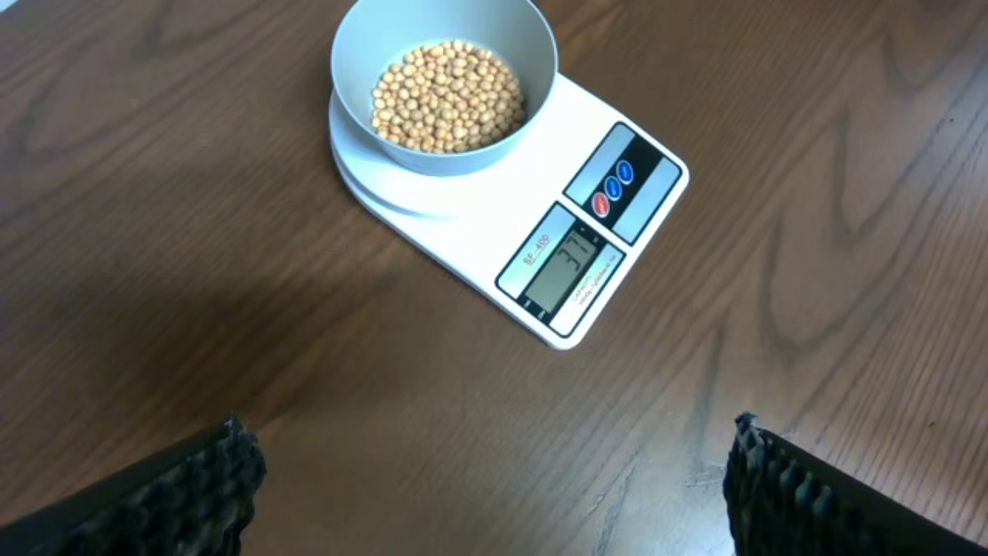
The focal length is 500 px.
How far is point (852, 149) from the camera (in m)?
0.363
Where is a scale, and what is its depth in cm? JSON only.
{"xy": [536, 226], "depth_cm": 30.8}
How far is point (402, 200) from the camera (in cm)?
29.4
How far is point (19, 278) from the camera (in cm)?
30.5
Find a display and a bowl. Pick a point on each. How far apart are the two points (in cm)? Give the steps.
Display: at (575, 254), depth ~ 30.8 cm
Bowl: at (386, 25), depth ~ 29.2 cm
Gap in the image plane ~ 17.4 cm
Depth gap = 30.8 - 29.2 = 1.6 cm
Total distance = sqrt(gap in the image plane**2 + depth gap**2) = sqrt(17.4**2 + 1.6**2) = 17.5 cm
